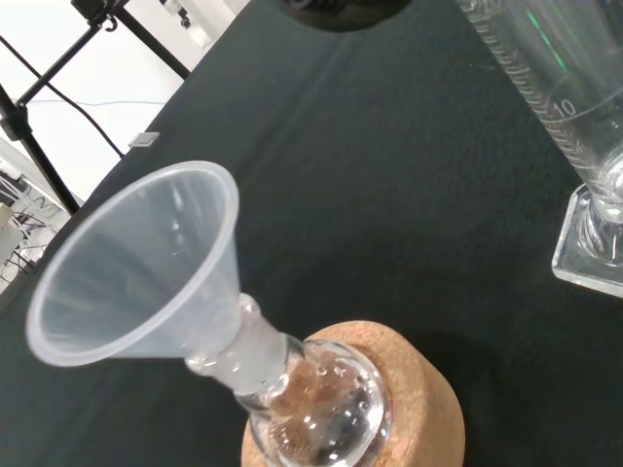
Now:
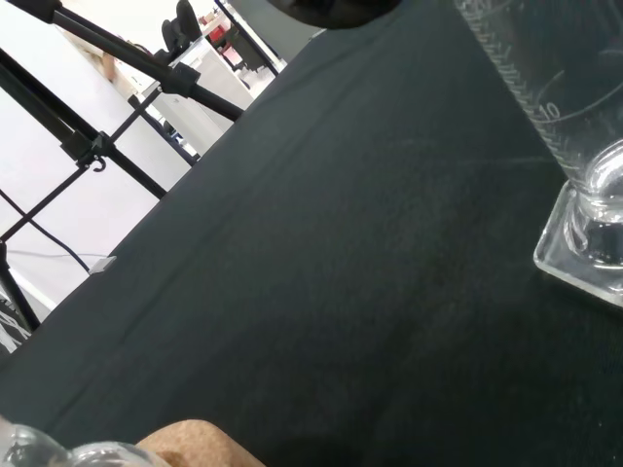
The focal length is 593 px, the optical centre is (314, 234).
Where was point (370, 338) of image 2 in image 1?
[486, 257]
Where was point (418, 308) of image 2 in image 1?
[530, 238]
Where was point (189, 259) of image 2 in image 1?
[257, 151]
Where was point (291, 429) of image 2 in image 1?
[424, 324]
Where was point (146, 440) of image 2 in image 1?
[323, 332]
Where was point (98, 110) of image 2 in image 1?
out of view
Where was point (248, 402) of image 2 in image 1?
[374, 298]
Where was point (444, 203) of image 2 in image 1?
[542, 141]
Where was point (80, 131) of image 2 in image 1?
out of view
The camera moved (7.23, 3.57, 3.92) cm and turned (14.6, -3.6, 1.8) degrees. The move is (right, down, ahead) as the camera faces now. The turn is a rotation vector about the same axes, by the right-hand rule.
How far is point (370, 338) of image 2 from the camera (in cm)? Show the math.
Same point in image 1: (486, 257)
Lens distortion: small
With the camera's turn undone = (486, 257) rotated by (-14.6, 3.6, -1.8) degrees = (539, 409)
Disparity in x = 539 - 370 = 169 px
Pixels from centre = 539 - 314 = 225 px
Depth = (focal length × move right - pixels from centre × move ahead) / disparity = (593 × 7.23 - 225 × 3.92) / 169 = (4287.39 - 882) / 169 = 3405.39 / 169 = 20.2 cm
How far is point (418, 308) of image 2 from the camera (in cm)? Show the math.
Same point in image 1: (530, 238)
Lens distortion: small
With the camera's turn undone = (530, 238) rotated by (-14.6, 3.6, -1.8) degrees = (584, 387)
Disparity in x = 584 - 418 = 166 px
Pixels from centre = 584 - 314 = 270 px
Depth = (focal length × move right - pixels from centre × move ahead) / disparity = (593 × 7.23 - 270 × 3.92) / 166 = (4287.39 - 1058.4) / 166 = 3228.99 / 166 = 19.5 cm
